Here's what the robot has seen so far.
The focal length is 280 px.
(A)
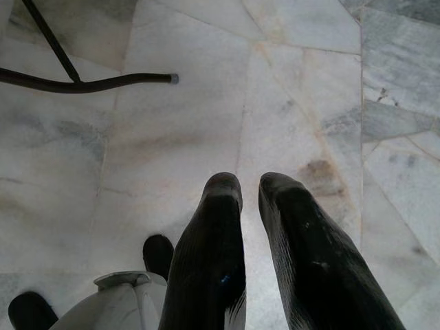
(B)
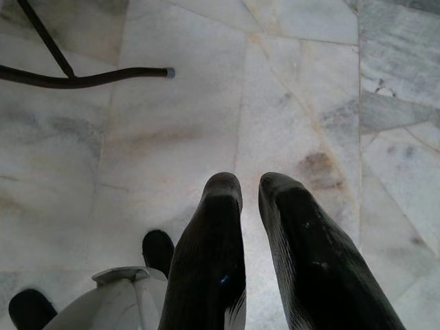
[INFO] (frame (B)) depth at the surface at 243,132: 67.6 cm.
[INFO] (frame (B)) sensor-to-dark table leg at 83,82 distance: 54.6 cm.
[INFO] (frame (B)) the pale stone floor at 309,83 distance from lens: 71.6 cm.
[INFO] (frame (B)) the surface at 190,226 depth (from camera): 6.9 cm.
